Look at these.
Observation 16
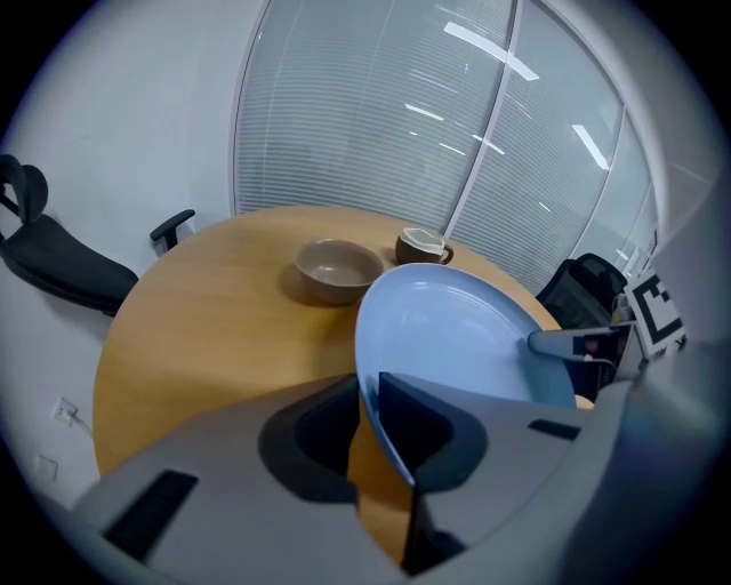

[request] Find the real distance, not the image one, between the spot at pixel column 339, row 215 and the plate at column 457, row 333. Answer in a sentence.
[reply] The spot at pixel column 339, row 215 and the plate at column 457, row 333 sit about 20.3 in from each other.
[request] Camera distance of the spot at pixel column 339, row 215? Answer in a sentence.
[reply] The spot at pixel column 339, row 215 sits 21.4 in from the camera.
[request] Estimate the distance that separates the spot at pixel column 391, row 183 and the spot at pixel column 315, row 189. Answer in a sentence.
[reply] A straight line from the spot at pixel column 391, row 183 to the spot at pixel column 315, row 189 would be 13.1 in long.
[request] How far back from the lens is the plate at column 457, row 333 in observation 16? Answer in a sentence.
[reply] From the lens, the plate at column 457, row 333 in observation 16 is about 6.8 in away.
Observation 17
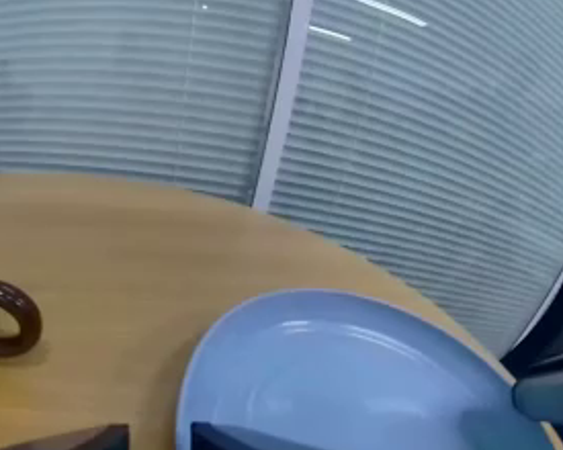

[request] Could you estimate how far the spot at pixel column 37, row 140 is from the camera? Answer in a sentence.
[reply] The depth of the spot at pixel column 37, row 140 is 18.2 in.
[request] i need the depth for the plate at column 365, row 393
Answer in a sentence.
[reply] The distance between the lens and the plate at column 365, row 393 is 7.5 in.
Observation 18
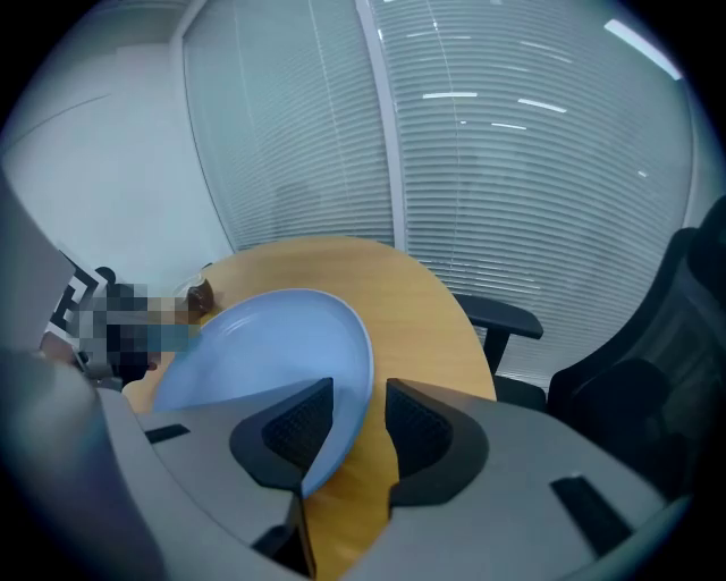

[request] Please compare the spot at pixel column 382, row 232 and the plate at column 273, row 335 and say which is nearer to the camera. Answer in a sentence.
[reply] Of the spot at pixel column 382, row 232 and the plate at column 273, row 335, the camera is closer to the plate at column 273, row 335.
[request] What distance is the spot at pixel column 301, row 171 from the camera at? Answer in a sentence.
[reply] Relative to the camera, the spot at pixel column 301, row 171 sits at a depth of 20.6 in.
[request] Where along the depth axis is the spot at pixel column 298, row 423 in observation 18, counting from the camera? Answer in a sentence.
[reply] The depth at the spot at pixel column 298, row 423 in observation 18 is 2.6 in.
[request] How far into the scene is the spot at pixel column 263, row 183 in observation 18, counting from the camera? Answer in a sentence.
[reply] The depth of the spot at pixel column 263, row 183 in observation 18 is 23.6 in.
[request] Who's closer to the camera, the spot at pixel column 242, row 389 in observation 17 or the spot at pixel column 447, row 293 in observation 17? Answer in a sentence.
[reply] In the comparison between the spot at pixel column 242, row 389 in observation 17 and the spot at pixel column 447, row 293 in observation 17, the closer to the camera is the spot at pixel column 242, row 389 in observation 17.
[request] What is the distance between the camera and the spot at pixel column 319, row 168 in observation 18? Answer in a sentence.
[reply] The estimated depth of the spot at pixel column 319, row 168 in observation 18 from the camera is 19.5 in.
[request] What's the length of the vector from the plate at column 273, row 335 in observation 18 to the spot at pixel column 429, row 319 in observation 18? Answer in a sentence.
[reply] The distance separating the plate at column 273, row 335 in observation 18 and the spot at pixel column 429, row 319 in observation 18 is roughly 7.7 in.
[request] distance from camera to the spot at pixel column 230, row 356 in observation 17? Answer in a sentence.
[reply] The distance between the lens and the spot at pixel column 230, row 356 in observation 17 is 6.4 in.
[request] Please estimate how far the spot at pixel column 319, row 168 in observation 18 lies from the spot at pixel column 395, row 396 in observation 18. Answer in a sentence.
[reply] The distance from the spot at pixel column 319, row 168 in observation 18 to the spot at pixel column 395, row 396 in observation 18 is 25.5 in.
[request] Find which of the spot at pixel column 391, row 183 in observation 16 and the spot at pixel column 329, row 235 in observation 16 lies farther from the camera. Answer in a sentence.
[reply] In terms of distance to the camera, between the spot at pixel column 391, row 183 in observation 16 and the spot at pixel column 329, row 235 in observation 16 the larger belongs to the spot at pixel column 391, row 183 in observation 16.
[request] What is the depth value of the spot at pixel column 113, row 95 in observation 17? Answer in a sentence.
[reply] The picture puts the spot at pixel column 113, row 95 in observation 17 at a depth of 19.0 in.
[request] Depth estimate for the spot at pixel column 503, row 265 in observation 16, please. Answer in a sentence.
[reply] From the look of it, the spot at pixel column 503, row 265 in observation 16 is 35.6 in from the camera.
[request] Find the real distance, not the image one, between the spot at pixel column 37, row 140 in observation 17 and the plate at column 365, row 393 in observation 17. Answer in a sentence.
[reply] distance from the spot at pixel column 37, row 140 in observation 17 to the plate at column 365, row 393 in observation 17 is roughly 25.1 in
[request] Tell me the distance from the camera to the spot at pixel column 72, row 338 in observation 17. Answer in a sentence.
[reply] The distance from the camera to the spot at pixel column 72, row 338 in observation 17 comes out to 6.0 in.
